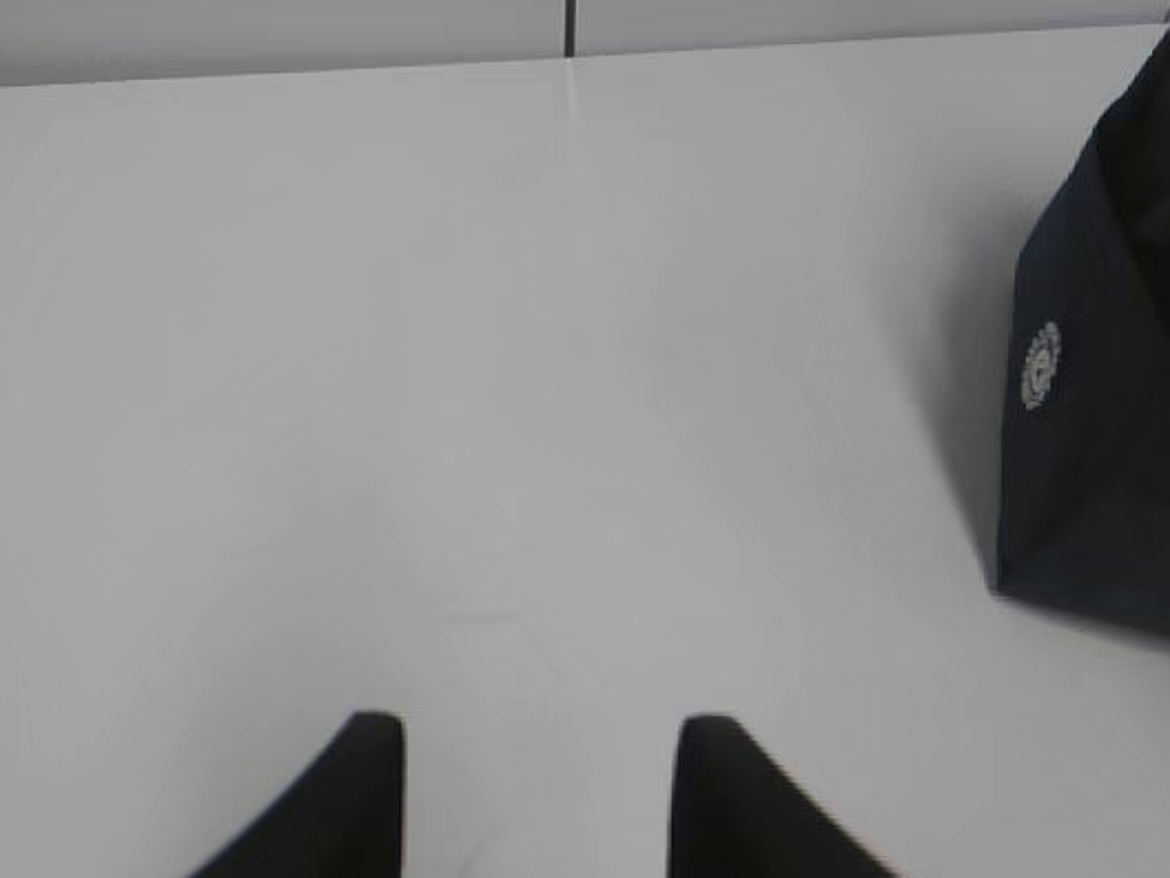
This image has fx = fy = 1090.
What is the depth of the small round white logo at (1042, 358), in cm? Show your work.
Actual size ≈ 3.5 cm
Edge pixels: (1029, 411), (1051, 323)
Apparent size = sqrt((1051 - 1029)^2 + (411 - 323)^2) = 91 px
Depth = focal length * actual size / apparent size = 1090 * 3.5 / 91 = 41.9 cm
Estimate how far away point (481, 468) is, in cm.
46.3
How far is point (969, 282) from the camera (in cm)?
54.5
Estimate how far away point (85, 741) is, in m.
0.377
